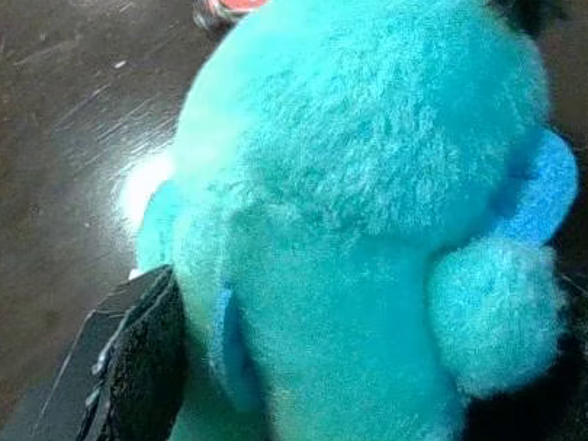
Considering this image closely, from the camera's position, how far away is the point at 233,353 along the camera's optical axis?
0.093m

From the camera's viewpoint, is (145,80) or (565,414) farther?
(145,80)

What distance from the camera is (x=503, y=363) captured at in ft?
0.251

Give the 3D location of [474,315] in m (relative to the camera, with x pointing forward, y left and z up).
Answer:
(0.077, -0.024, -0.012)

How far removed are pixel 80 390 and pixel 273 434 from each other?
0.117ft

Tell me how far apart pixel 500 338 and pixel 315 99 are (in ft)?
0.134

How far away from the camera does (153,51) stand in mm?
155

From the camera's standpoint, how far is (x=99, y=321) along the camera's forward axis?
83 mm

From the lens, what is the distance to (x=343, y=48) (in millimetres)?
85

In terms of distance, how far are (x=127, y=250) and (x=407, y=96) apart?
8.2cm

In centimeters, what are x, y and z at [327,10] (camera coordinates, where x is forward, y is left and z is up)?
(8.7, -0.5, 3.1)

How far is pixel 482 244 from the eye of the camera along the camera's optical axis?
8.1cm

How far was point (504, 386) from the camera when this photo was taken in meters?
0.078

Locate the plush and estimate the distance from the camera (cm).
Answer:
(365,242), 8.2 cm

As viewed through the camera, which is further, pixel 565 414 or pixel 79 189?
pixel 79 189

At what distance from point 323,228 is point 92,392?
0.123ft

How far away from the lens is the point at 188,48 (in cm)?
15.1

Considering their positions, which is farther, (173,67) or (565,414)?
(173,67)
